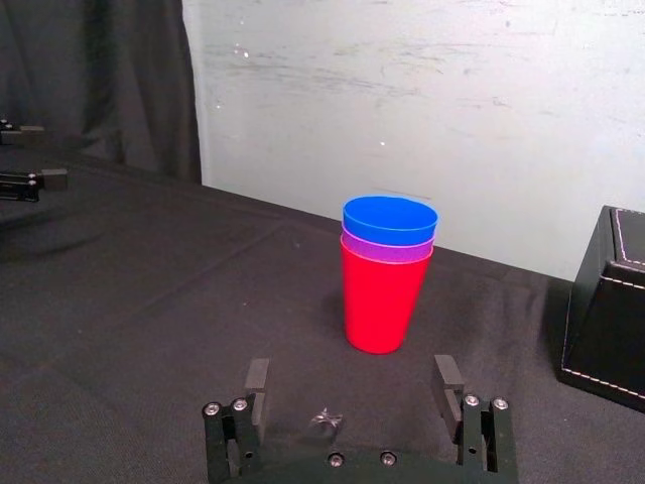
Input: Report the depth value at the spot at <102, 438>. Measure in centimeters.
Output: 21.8
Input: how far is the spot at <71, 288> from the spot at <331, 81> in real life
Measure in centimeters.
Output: 58.5
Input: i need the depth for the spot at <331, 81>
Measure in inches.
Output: 29.5
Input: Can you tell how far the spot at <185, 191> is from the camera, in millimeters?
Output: 582
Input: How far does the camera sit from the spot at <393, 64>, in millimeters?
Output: 686
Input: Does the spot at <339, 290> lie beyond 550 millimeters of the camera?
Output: No.
